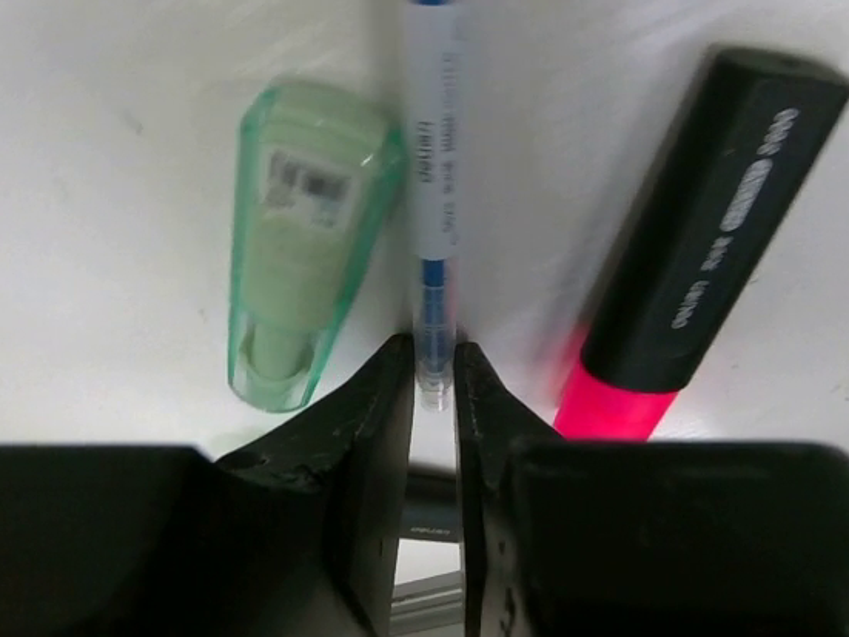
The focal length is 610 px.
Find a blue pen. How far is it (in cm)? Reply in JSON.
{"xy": [430, 16], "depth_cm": 9.1}
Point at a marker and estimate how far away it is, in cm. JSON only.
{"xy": [766, 108], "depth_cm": 9.5}
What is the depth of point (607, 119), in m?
0.108
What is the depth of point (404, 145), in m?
0.107
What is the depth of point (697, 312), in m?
0.122
